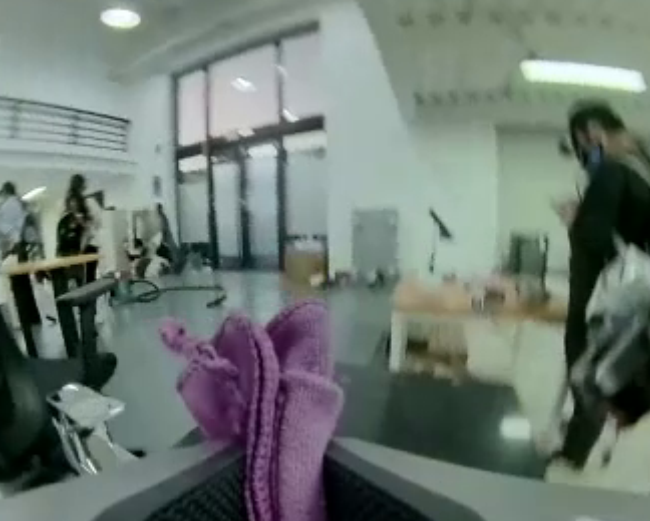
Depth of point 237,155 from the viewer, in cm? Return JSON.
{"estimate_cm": 510}
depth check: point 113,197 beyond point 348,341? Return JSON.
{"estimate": true}
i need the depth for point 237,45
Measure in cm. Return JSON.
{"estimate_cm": 466}
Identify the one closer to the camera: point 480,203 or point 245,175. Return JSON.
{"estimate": "point 480,203"}
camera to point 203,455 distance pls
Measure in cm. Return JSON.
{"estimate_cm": 8}
